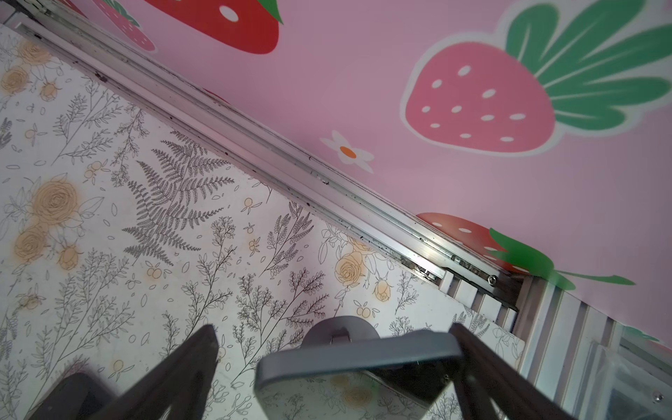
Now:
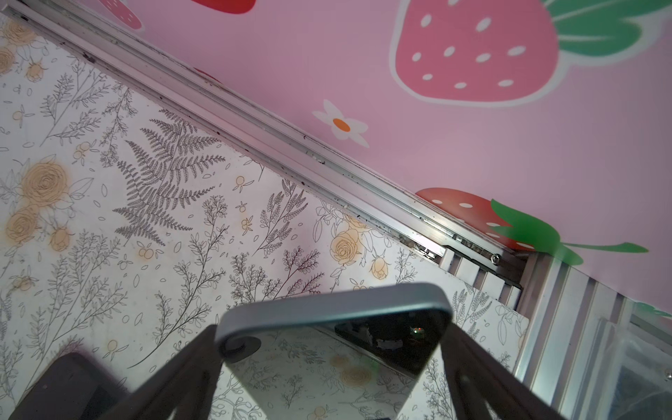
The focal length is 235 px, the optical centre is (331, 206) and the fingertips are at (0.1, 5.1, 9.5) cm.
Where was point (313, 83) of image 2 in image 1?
[324, 116]
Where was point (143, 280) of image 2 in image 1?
[150, 299]
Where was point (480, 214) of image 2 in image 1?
[478, 239]
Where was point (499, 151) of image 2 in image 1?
[499, 190]
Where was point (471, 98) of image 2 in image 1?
[475, 147]
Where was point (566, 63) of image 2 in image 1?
[561, 132]
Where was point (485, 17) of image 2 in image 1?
[491, 88]
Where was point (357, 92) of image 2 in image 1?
[366, 128]
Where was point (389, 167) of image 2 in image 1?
[392, 191]
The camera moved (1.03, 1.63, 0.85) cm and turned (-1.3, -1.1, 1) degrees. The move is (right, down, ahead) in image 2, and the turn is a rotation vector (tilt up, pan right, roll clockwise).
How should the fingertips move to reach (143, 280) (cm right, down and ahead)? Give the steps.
Same point in image 1: (150, 299)
Lens distortion: small
With the camera's turn undone = (150, 299) rotated by (1.3, 1.1, -1) degrees = (160, 295)
Shift in x = 160 − 143 = 17 px
Pixels from centre = 160 − 331 = -171 px
Depth = (focal length × move right − pixels from centre × move ahead) ÷ shift = (235 × 1.03 − (-171) × 0.85) ÷ 17 = (242.05 − (-145.35)) ÷ 17 = 387.4 ÷ 17 = 22.8 cm
Right of the camera ≈ -18.3 cm
Down from the camera ≈ 6.7 cm
Offset = (right, down, depth) − fingertips = (-18.3, 6.7, 22.8) − (0.1, 5.1, 9.5) = (-18.4, 1.6, 13.3) cm
Would the fingertips close on that exact spot? no
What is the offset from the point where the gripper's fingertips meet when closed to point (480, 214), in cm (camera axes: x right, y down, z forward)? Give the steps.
Same point in image 1: (478, 239)
Lens distortion: small, but non-square pixels can throw off triangulation
Estimated depth ≈ 23.8 cm
Right of the camera = (x − centre x) × depth ÷ focal length = (480 − 331) × 23.8 ÷ 235 = 15.1 cm
Down from the camera = (y − centre y) × depth ÷ focal length = (214 − 206) × 23.8 ÷ 235 = 0.8 cm
Offset = (right, down, depth) − fingertips = (15.1, 0.8, 23.8) − (0.1, 5.1, 9.5) = (15.0, -4.3, 14.3) cm
Would the fingertips close on that exact spot? no
